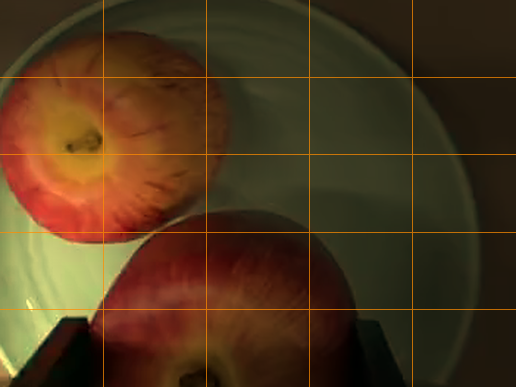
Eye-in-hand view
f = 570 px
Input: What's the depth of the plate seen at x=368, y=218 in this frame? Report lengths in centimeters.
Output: 21.7 centimeters.
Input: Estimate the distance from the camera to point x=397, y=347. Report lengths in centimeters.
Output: 22.3 centimeters.
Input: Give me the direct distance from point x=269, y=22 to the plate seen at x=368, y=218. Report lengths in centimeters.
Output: 8.1 centimeters.
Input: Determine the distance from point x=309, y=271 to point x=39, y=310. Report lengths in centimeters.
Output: 15.4 centimeters.
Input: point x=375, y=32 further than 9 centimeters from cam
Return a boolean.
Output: True
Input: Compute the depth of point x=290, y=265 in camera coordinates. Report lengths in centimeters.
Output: 13.9 centimeters.
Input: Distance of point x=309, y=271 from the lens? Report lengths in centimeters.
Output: 14.1 centimeters.
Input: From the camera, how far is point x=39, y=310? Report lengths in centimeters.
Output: 24.7 centimeters.
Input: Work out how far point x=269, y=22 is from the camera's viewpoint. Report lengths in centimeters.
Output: 19.9 centimeters.
